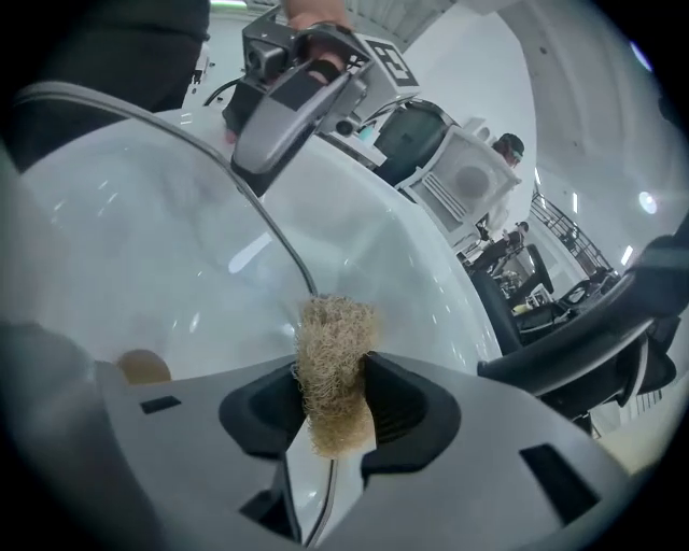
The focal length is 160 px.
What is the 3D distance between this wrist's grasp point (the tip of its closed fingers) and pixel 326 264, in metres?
0.139

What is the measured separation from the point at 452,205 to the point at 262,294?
0.971 meters

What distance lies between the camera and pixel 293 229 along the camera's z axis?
0.226m

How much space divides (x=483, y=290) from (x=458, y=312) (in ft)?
1.404

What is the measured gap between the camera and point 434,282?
148 mm

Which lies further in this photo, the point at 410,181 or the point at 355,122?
the point at 410,181

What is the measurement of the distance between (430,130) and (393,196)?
1.153 metres

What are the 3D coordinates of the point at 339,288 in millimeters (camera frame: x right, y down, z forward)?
(-3, 22, 216)

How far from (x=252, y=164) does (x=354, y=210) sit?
178mm

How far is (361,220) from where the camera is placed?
237 millimetres

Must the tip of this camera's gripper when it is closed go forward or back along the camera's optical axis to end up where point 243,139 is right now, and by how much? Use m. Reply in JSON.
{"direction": "back", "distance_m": 0.040}

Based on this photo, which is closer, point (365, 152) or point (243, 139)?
point (243, 139)

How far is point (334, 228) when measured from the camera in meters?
0.242

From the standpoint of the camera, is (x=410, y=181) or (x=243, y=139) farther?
(x=410, y=181)

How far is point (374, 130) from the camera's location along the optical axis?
733mm

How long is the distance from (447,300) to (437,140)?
1.321 metres

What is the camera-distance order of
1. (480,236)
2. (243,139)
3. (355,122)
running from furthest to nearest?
(480,236) > (355,122) > (243,139)

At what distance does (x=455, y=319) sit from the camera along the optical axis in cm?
12.7

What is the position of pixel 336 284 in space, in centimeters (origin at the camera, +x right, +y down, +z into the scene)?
(-0.7, 1.7, 21.8)

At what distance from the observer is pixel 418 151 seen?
3.107 ft

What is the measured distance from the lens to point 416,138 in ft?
3.014

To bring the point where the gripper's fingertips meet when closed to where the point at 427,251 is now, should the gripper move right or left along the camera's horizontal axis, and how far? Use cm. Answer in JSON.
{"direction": "right", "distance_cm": 11.0}

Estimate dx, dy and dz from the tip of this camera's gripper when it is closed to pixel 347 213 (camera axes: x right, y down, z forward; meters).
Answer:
(0.015, -0.141, 0.129)

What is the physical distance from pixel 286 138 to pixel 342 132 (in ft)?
0.349

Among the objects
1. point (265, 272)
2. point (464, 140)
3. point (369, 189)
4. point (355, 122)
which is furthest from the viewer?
point (464, 140)

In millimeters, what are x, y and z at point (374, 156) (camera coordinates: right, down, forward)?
(152, -547, 671)

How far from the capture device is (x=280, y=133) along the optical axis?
70mm
